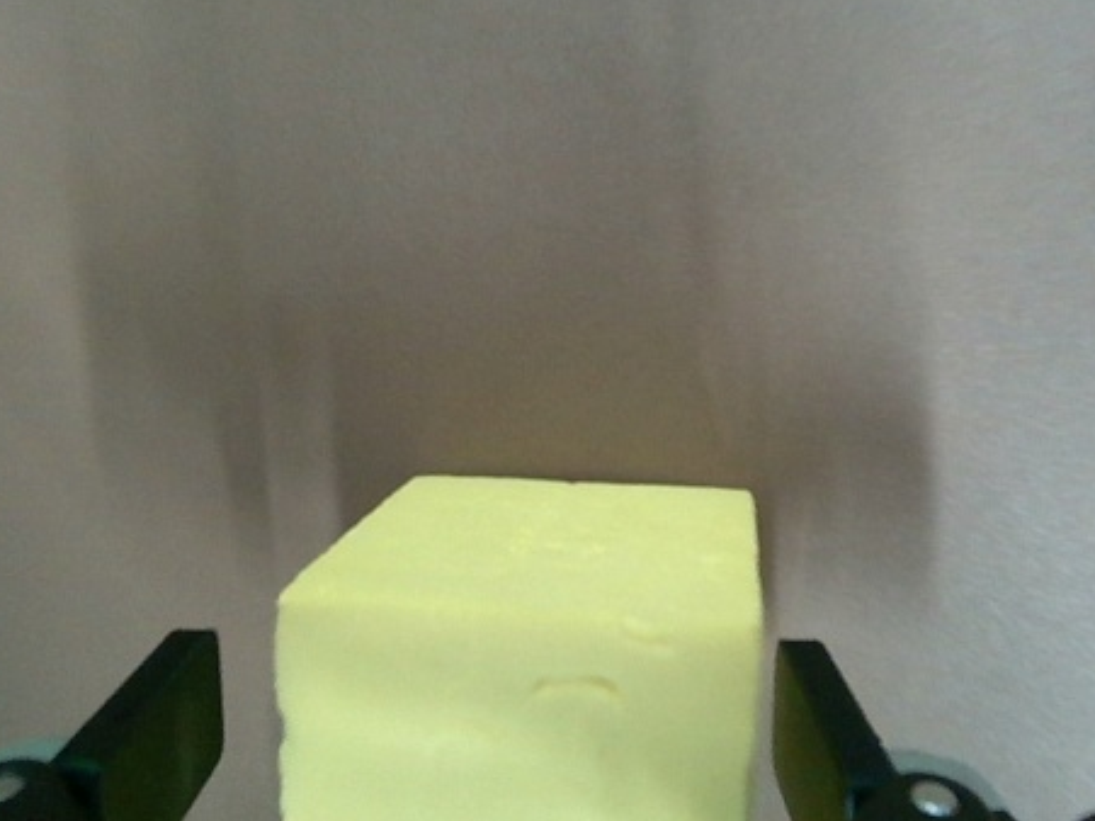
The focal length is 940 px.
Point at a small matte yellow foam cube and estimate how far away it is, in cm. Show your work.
Location: (515, 659)
Edge pixels: (277, 689), (756, 689)
Apparent span = 756 - 277 = 479 px
Physical span: about 6.1 cm
Distance from the camera = focal length * physical span / apparent span = 940 * 6.1 / 479 = 12.0 cm
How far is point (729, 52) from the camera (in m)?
0.157
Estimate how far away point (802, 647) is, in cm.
13.4
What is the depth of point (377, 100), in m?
0.175
